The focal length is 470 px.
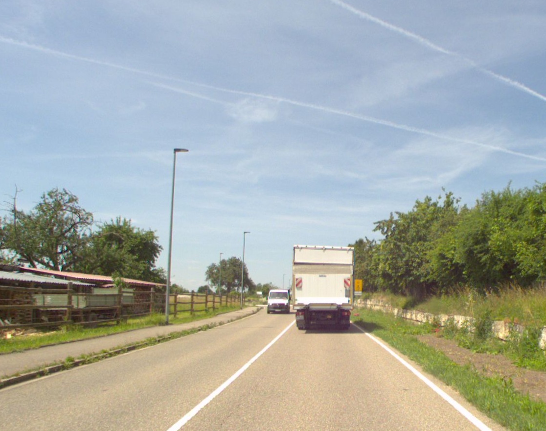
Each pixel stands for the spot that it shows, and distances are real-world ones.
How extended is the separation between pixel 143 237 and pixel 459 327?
3525cm

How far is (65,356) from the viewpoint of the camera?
11.1 m

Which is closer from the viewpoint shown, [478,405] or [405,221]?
[478,405]

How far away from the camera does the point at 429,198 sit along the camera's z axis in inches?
1313

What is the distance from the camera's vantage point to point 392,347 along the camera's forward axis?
13454mm

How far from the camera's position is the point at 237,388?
7791mm

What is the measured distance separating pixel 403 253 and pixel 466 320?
11508 mm

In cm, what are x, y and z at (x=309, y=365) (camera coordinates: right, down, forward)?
(83, 326, 1009)

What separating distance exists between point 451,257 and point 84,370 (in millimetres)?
17221

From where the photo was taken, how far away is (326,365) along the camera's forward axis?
10.2 m

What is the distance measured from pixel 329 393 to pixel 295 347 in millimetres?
7023

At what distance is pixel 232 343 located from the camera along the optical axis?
15426 millimetres

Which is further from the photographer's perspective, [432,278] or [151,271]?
[151,271]

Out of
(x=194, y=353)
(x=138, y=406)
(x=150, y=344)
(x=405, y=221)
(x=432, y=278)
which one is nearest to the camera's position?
(x=138, y=406)

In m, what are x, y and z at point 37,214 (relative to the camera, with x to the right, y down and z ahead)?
(-16.47, 0.25, 37.07)

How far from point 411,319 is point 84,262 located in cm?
3003

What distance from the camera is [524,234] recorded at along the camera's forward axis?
15.7 m

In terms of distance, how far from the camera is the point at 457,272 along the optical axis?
2265cm

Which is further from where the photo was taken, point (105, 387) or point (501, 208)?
point (501, 208)

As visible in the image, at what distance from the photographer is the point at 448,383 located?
294 inches

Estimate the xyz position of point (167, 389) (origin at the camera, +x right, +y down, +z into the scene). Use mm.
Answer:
(-1713, 2860, 7803)

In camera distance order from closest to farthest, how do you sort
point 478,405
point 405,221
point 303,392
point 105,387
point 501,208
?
1. point 478,405
2. point 303,392
3. point 105,387
4. point 501,208
5. point 405,221

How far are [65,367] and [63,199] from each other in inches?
1279
